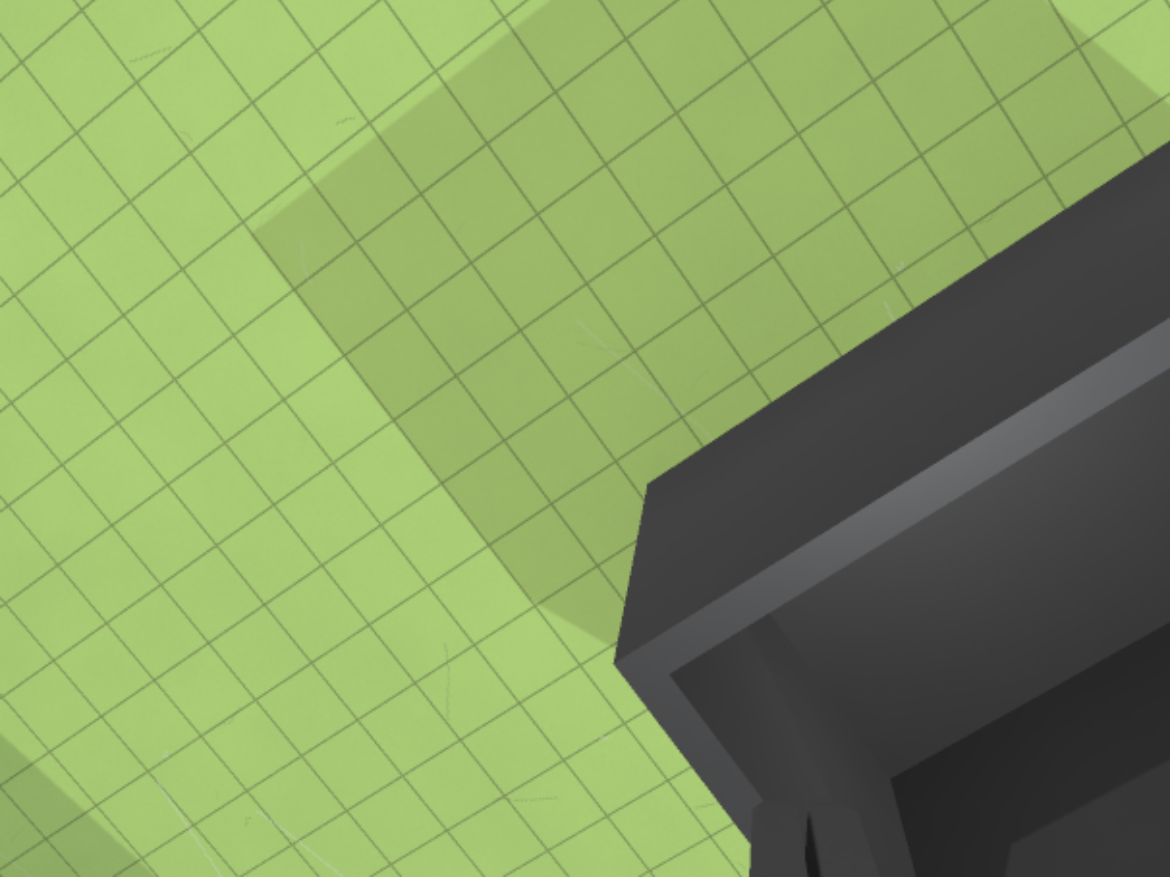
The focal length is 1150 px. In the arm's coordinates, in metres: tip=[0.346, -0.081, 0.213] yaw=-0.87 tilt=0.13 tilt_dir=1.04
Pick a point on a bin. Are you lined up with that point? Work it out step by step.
Bin: at (1008, 603)
Spot straight below the gripper: (744, 361)
Offset right in the image ≈ 0.057 m
Offset up in the image ≈ -0.051 m
Image right, in the arm's axes = (cos(yaw), sin(yaw)) = (cos(-0.87), sin(-0.87)) = (0.645, -0.764)
Image up, in the arm's axes = (-sin(yaw), cos(yaw)) = (0.764, 0.645)
Move = offset right × image right + offset up × image up = 0.057 × (0.645, -0.764) + (-0.051) × (0.764, 0.645) = (-0.002, -0.076) m
Target = tip + move = (0.346, -0.081) + (-0.002, -0.076) = (0.344, -0.157) m
Distance to move = √((-0.002)² + (-0.076)²) = 0.076 m
Lined up (within 0.02 m)? 0.076 ≥ 0.02, so no
